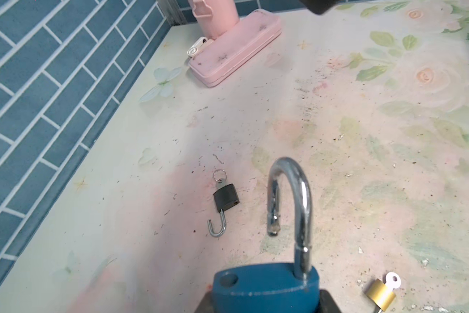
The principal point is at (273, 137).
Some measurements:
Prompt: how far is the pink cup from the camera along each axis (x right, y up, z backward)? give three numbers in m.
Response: (-0.108, 0.296, -0.482)

